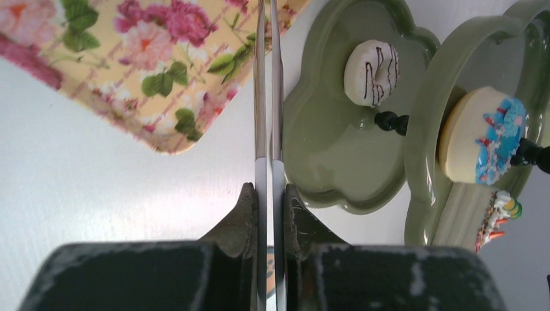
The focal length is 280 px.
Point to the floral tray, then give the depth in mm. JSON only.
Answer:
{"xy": [130, 78], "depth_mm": 196}

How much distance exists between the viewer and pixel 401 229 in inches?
19.38

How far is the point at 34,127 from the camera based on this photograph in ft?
0.588

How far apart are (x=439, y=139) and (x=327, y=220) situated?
0.209 m

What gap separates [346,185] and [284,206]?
0.885 ft

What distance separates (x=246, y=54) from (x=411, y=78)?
0.789 feet

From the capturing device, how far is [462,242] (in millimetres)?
225

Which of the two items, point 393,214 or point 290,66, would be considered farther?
point 393,214

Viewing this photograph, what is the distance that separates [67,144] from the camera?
7.53 inches

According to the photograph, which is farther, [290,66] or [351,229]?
[351,229]

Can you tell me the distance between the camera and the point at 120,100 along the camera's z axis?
19.7 cm

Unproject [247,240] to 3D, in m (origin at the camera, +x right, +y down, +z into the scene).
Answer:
(-0.008, 0.023, 0.077)

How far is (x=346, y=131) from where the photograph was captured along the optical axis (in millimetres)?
331

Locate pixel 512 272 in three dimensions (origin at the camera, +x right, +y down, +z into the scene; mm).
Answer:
(568, 280, 665)

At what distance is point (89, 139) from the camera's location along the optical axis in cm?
19.7

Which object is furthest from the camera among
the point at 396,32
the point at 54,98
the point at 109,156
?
the point at 396,32

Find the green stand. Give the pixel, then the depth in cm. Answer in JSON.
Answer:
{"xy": [331, 162], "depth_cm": 33.3}

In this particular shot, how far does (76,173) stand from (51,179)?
1.5 cm

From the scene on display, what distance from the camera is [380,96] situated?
302mm
